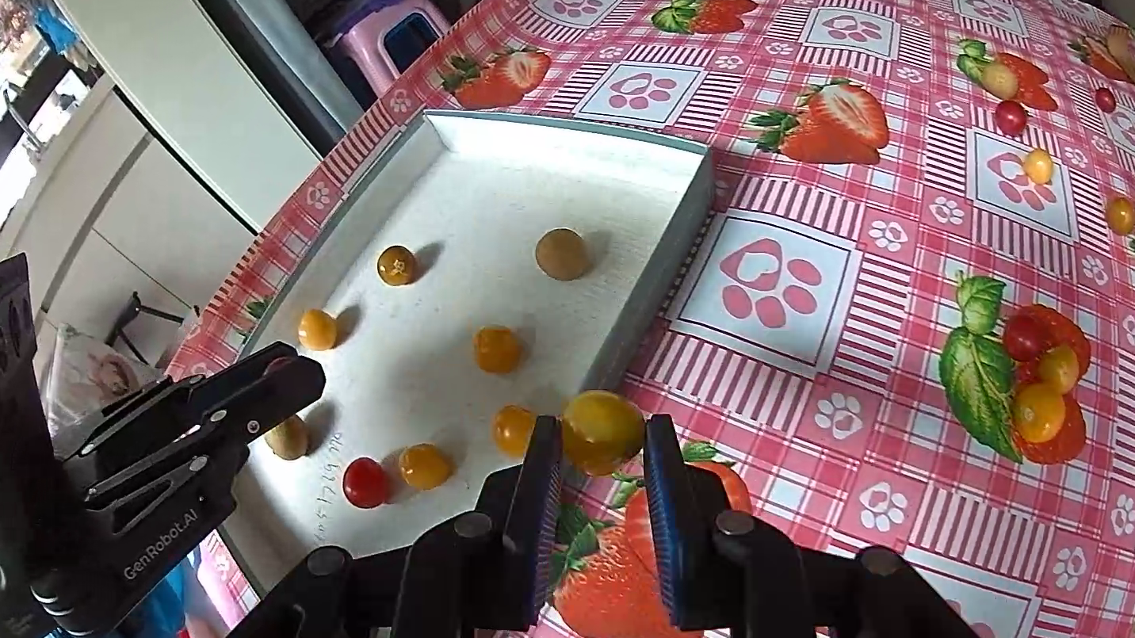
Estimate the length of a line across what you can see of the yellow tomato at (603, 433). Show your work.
Actual size ≈ 2.2 cm
Opposite edges: (603, 391), (603, 475)
Apparent size = 475 - 391 = 84 px
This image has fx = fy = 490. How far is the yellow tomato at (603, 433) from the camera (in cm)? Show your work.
Distance from the camera = focal length × actual size / apparent size = 490 × 2.2 / 84 = 12.8 cm
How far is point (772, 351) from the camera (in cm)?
19.2
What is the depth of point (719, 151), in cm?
25.9
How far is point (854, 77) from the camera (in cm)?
26.0
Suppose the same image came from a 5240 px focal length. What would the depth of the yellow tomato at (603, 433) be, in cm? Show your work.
Distance from the camera = focal length × actual size / apparent size = 5240 × 2.2 / 84 = 137.2 cm
